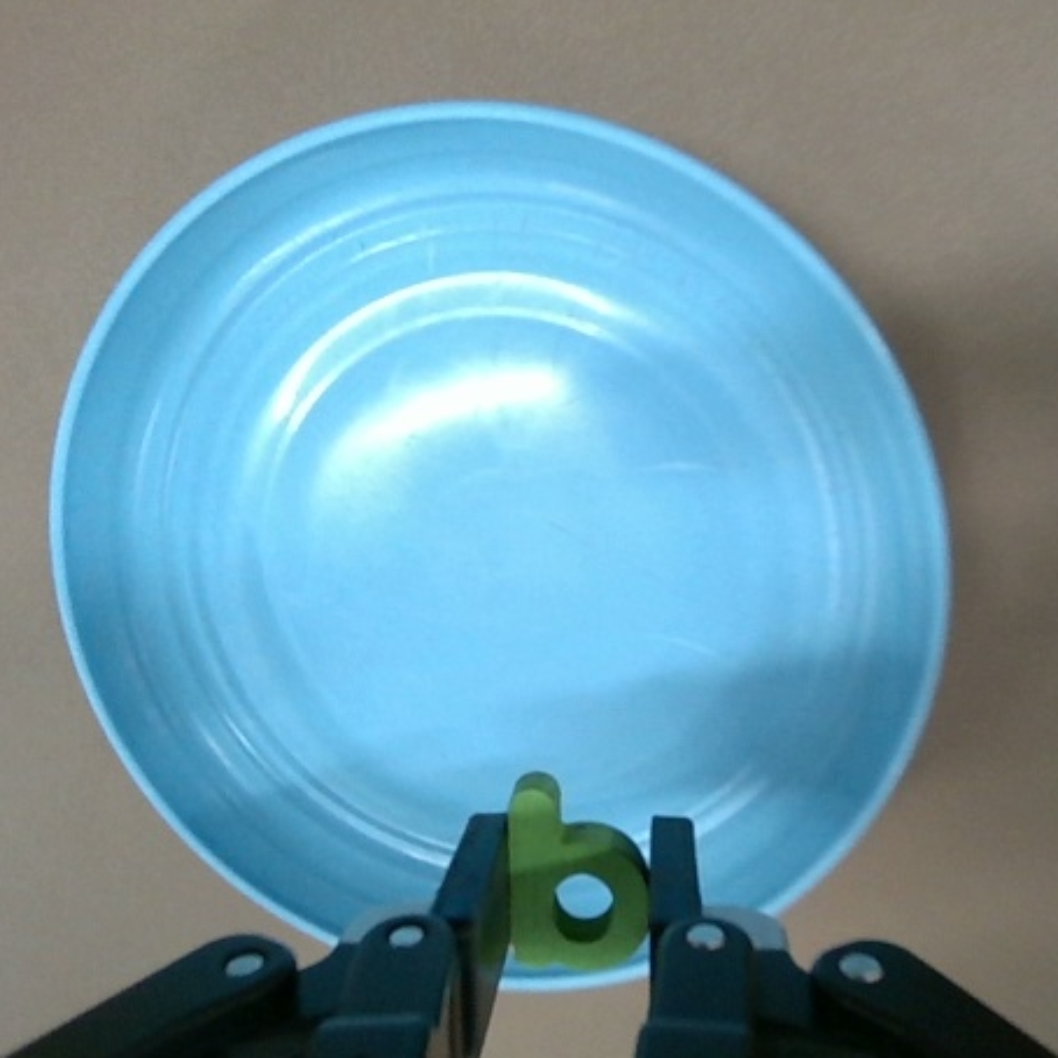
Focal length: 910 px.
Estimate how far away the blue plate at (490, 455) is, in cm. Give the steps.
True size: about 19.4 cm
Opposite edges: (55, 542), (938, 486)
Size in pixels = sqrt((938 - 55)^2 + (542 - 486)^2) = 885 px
Depth = focal length * true size / size in pixels = 910 * 19.4 / 885 = 19.9 cm
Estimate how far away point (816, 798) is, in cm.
20.6
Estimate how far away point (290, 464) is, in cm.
21.5
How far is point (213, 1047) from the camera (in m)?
0.100
